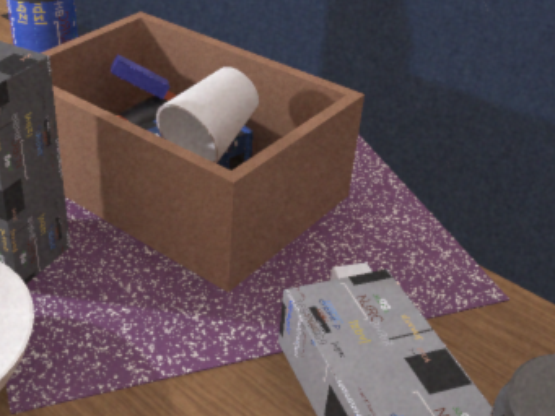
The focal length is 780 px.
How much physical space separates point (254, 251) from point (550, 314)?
0.264 m

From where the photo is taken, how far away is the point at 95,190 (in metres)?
0.756

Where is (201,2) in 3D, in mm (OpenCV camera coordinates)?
(-137, -365, 1376)

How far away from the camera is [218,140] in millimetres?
703

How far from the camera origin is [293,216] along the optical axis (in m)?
0.745

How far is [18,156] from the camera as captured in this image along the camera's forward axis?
61.7 cm

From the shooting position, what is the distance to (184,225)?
0.692 m

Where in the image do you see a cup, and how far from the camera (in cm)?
(214, 109), 70.3 cm

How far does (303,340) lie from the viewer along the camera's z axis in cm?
59.7

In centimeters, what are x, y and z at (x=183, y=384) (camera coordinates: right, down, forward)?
(-7.5, 13.9, 61.2)

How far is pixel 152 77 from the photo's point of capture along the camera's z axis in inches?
33.13

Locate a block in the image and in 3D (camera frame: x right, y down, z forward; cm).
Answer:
[139,77], at (-15.1, -14.3, 83.6)

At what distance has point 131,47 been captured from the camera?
2.914 feet
